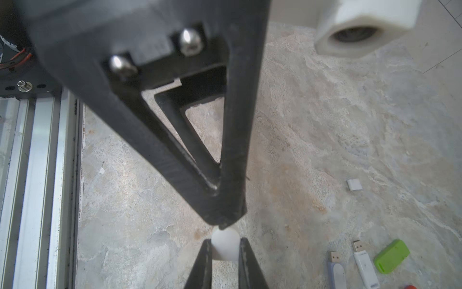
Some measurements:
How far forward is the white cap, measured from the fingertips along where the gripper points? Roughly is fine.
Counting only the direction the gripper points, the white cap is ahead of the jaw tips by 15 cm.
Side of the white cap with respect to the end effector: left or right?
In this image, the white cap sits on the gripper's right.
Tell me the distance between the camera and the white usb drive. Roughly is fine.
In camera coordinates, the white usb drive has a depth of 9 cm.
